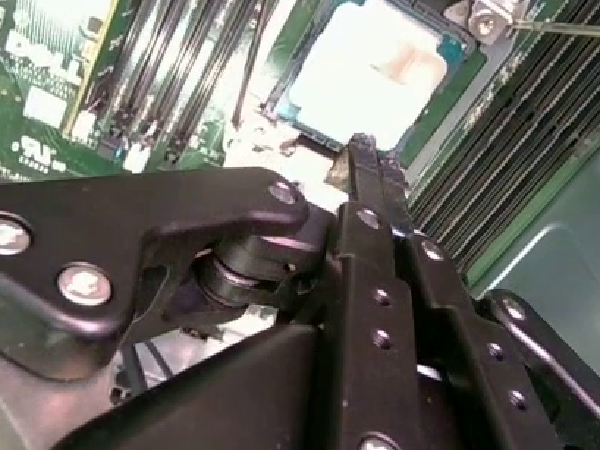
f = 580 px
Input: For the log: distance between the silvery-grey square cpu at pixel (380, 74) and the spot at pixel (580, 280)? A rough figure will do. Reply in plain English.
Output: The silvery-grey square cpu at pixel (380, 74) and the spot at pixel (580, 280) sit about 0.10 m from each other.
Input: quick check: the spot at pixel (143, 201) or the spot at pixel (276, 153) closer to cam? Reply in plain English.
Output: Measured from the camera, the closer of the spot at pixel (143, 201) and the spot at pixel (276, 153) is the spot at pixel (143, 201).
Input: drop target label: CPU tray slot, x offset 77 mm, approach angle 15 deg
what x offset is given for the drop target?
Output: 77 mm
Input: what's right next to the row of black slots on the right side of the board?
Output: The CPU in its socket sits just to the left of those slots.
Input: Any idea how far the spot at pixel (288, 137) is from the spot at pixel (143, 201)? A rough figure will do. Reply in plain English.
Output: Taking depth into account, the spot at pixel (288, 137) and the spot at pixel (143, 201) are 0.12 m apart.
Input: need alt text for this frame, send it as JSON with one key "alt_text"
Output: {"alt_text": "Black gripper with closed fingers over a green motherboard with a CPU and memory slots"}
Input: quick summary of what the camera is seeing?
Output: A black robotic gripper is reaching over a green computer motherboard, with its fingertips close to a shiny square CPU in its socket.
